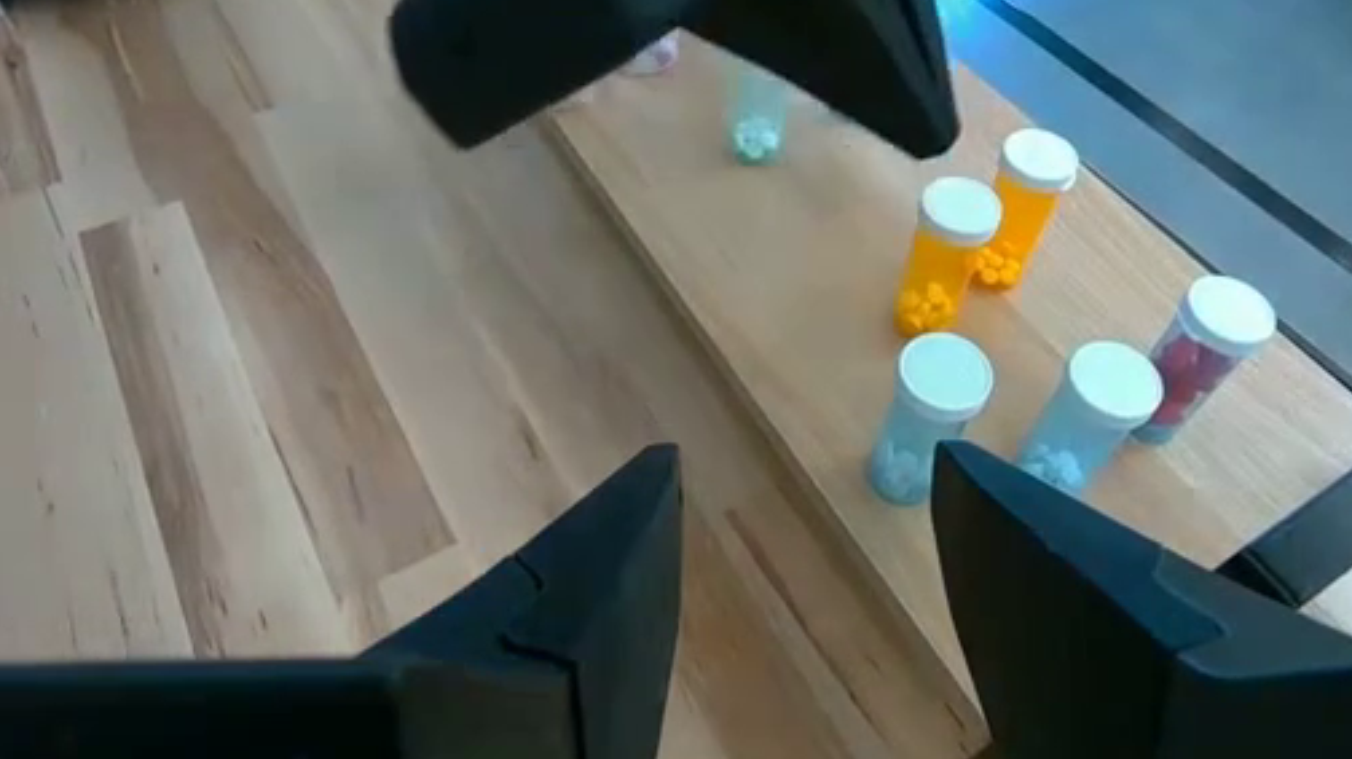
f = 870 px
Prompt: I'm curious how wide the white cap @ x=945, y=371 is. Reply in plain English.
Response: The white cap @ x=945, y=371 measures 2.6 centimetres across.

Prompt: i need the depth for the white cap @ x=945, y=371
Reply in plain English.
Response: The depth of the white cap @ x=945, y=371 is 24.2 centimetres.

